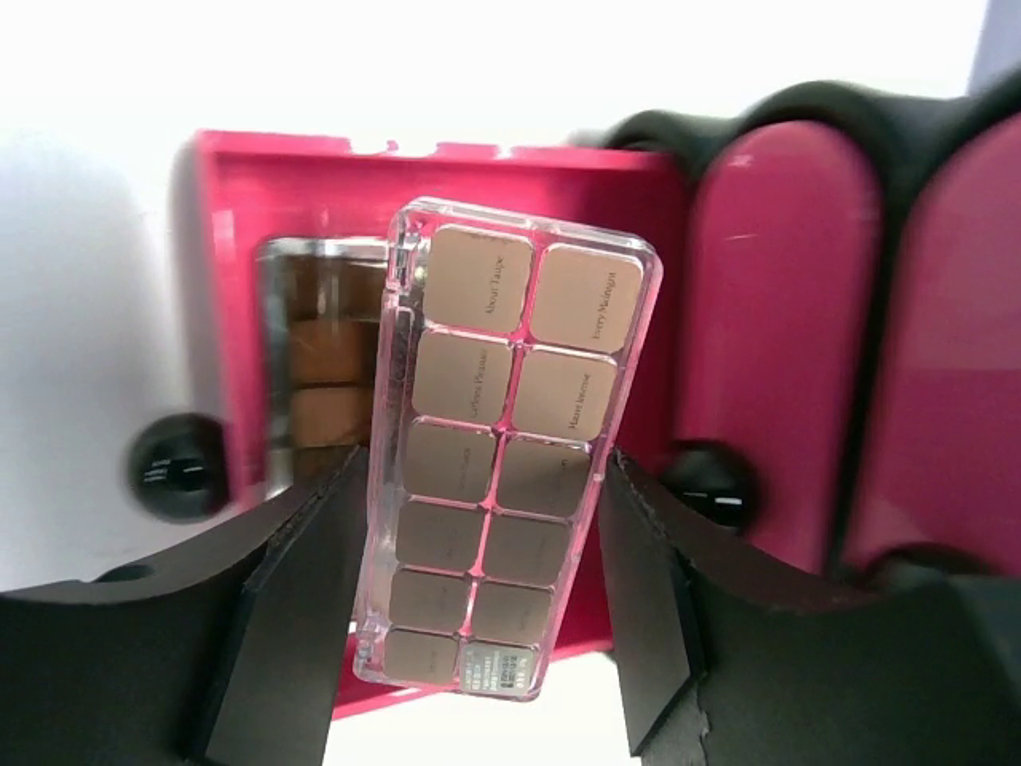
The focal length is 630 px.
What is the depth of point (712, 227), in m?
0.15
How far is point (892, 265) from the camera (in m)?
0.11
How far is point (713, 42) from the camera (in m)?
0.23
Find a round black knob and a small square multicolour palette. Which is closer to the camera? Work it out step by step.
Round black knob: pixel (179, 461), depth ~ 15.8 cm
Small square multicolour palette: pixel (516, 315), depth ~ 11.9 cm
Compare the depths: 11.9 < 15.8
Closer: small square multicolour palette
